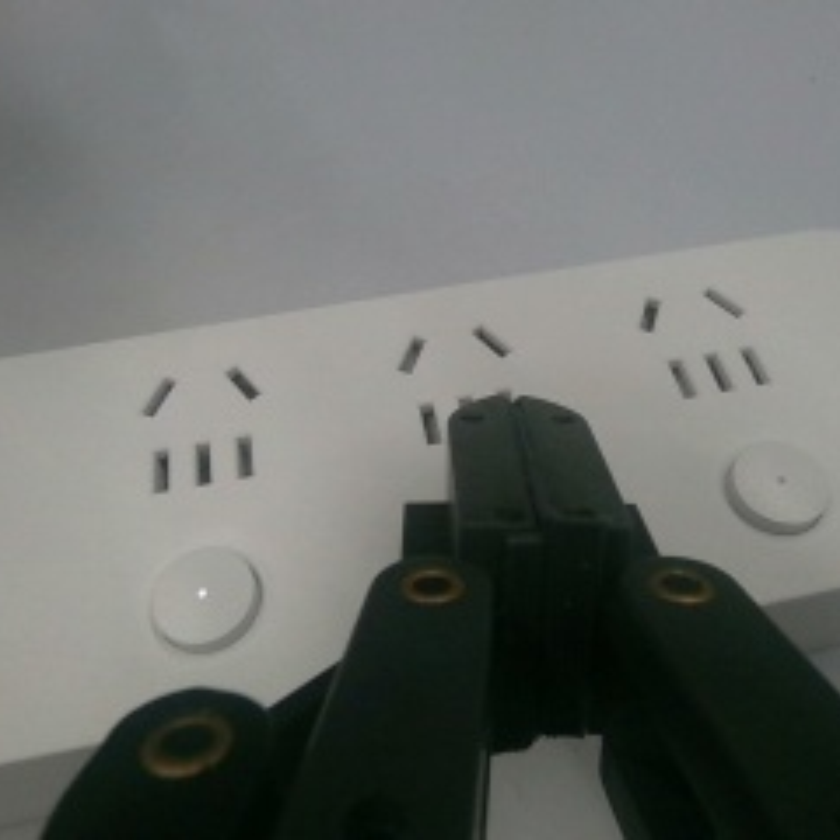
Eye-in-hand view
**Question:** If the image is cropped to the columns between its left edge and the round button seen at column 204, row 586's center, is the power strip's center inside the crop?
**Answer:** yes

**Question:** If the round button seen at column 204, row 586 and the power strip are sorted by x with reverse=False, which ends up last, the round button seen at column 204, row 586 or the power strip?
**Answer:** the round button

